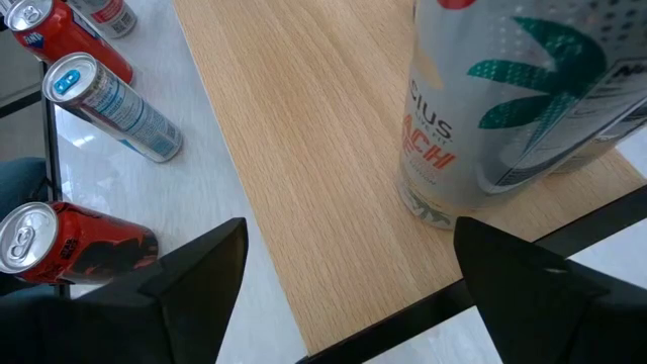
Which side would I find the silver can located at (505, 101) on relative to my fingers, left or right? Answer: Right.
